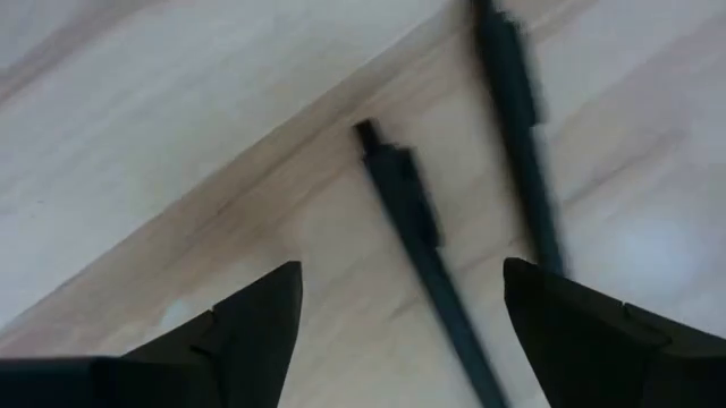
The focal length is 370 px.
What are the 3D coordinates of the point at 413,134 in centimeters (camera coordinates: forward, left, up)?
(10.7, -1.4, 2.2)

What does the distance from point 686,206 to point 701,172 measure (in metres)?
0.01

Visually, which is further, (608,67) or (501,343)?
(501,343)

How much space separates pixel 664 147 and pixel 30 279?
0.20 metres

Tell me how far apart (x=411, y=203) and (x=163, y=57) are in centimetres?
7.7

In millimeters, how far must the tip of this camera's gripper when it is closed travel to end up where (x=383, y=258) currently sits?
11

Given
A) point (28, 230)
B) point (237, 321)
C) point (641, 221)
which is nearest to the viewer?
point (237, 321)

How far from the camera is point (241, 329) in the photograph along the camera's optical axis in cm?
6.7

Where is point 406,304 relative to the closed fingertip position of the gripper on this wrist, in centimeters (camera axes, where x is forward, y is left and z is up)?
(1.7, -0.4, -1.4)

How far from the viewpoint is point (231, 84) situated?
0.10 meters

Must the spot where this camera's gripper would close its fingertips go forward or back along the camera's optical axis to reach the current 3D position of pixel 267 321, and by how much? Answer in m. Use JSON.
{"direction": "back", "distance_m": 0.031}

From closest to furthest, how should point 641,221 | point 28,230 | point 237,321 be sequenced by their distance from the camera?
point 237,321, point 28,230, point 641,221

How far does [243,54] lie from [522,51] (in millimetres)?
76

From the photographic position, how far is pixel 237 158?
4.04 inches

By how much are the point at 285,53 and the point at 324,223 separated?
49mm

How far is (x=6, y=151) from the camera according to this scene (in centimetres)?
9.4

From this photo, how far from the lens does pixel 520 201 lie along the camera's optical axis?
119 millimetres

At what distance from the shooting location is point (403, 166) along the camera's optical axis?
10.8cm

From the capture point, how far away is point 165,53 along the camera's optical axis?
9.2cm

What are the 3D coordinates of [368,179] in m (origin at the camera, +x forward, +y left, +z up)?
(0.110, -0.001, 0.009)

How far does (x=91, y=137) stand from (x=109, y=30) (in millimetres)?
28

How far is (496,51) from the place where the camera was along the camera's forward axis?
0.323 feet

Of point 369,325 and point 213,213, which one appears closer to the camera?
point 213,213

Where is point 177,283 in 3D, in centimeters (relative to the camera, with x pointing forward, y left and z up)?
(11.2, 5.8, -2.3)

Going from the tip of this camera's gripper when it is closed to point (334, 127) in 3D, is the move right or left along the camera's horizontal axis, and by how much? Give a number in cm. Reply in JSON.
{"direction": "left", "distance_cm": 1.9}

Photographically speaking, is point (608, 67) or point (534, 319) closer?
point (534, 319)

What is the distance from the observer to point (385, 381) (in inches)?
5.35
